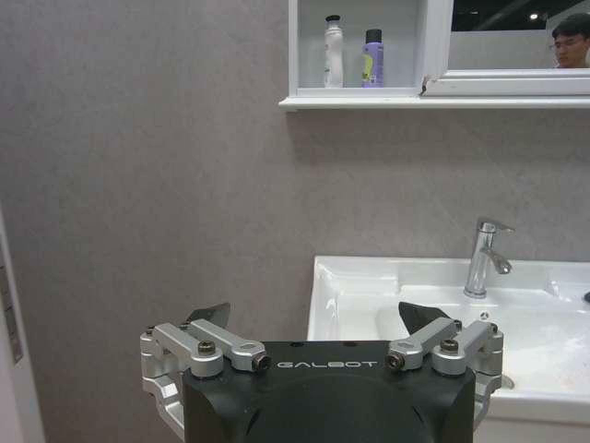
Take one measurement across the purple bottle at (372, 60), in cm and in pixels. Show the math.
Real span: about 11.9 cm
Edge pixels: (372, 87), (374, 30)
Span in the image = sqrt((374 - 372)^2 + (87 - 30)^2) = 57 px
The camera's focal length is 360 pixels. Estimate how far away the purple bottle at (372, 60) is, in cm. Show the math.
Distance from the camera = focal length * real span / span in the image = 360 * 11.9 / 57 = 75.2 cm
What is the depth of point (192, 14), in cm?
84.9
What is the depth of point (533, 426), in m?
0.507
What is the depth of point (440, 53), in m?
0.724
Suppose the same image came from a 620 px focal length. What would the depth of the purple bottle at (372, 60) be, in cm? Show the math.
Distance from the camera = focal length * real span / span in the image = 620 * 11.9 / 57 = 129.4 cm
